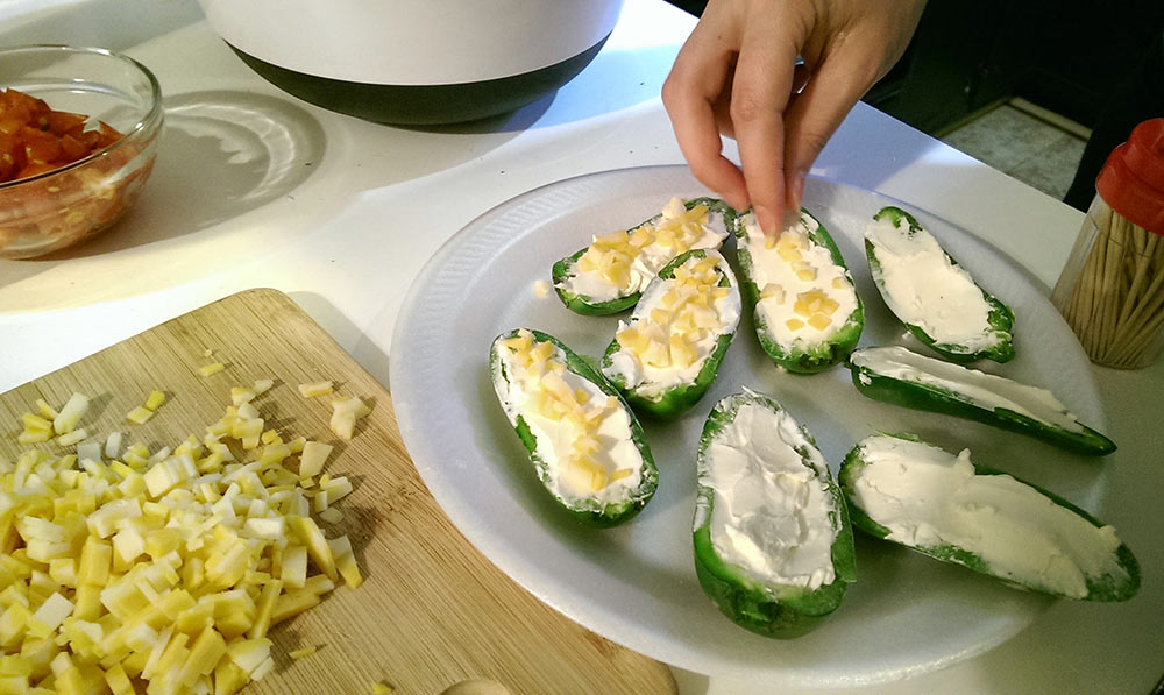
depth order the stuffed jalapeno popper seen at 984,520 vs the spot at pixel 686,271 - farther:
the spot at pixel 686,271
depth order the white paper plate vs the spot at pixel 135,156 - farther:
the spot at pixel 135,156
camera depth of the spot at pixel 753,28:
16.9 inches
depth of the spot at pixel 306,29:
18.8 inches
